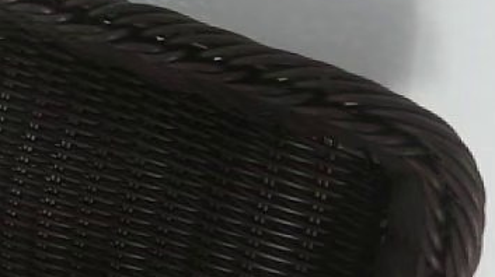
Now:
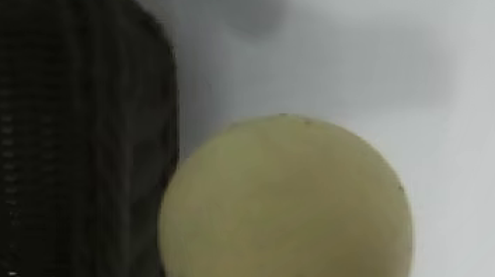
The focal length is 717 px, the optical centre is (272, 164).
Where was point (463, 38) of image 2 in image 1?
out of view
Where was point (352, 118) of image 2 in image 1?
out of view
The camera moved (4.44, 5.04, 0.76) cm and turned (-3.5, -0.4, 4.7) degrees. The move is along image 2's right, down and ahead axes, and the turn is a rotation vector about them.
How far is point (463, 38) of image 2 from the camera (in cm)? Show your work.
Match in image 1: out of view, so can't triangulate
Estimated depth ~ 27.7 cm
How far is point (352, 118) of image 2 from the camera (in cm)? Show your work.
Match in image 1: out of view, so can't triangulate
Estimated depth ~ 29.1 cm
